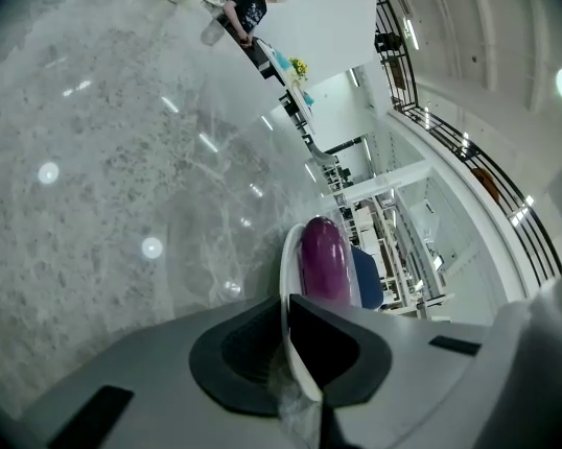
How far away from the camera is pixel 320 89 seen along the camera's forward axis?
3921mm

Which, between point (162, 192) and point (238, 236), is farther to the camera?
point (238, 236)

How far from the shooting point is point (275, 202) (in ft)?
0.603

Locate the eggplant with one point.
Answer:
(325, 256)

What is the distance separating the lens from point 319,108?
4421mm

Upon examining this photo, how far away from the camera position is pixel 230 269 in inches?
3.98

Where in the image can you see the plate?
[286,256]

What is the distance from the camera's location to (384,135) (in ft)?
13.083

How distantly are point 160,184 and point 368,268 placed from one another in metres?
0.834

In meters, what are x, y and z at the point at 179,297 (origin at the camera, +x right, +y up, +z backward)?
(-0.051, -0.036, -0.068)

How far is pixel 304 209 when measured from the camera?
10.55 inches

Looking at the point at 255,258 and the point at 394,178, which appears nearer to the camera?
the point at 255,258

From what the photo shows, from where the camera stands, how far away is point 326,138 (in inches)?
209.41

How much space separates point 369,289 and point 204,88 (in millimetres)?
805

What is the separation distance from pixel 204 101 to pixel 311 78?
2971 millimetres

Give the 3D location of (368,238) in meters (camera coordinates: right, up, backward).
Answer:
(1.393, -0.233, -2.335)

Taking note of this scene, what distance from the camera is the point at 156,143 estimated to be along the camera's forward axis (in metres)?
0.075

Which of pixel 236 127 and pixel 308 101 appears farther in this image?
pixel 308 101

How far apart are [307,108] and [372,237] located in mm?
2106
